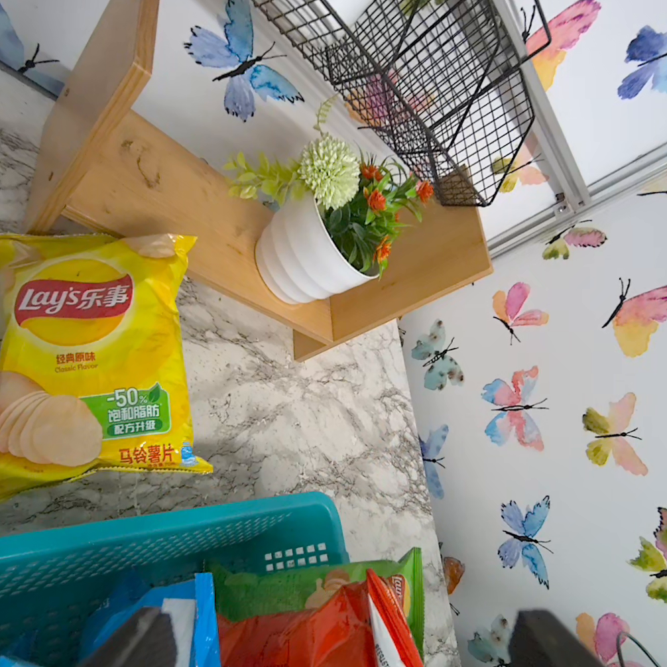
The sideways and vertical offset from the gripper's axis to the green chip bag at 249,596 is 8 cm left and 25 cm down.
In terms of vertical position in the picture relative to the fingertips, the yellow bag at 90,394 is further up.
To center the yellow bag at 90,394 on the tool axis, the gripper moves 18 cm left and 7 cm down.
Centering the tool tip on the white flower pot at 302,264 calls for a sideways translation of 4 cm left.
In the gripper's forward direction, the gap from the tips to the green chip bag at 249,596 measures 21 cm.
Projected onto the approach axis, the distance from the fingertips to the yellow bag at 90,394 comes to 22 cm.
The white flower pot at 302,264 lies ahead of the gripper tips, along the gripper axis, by 42 cm.
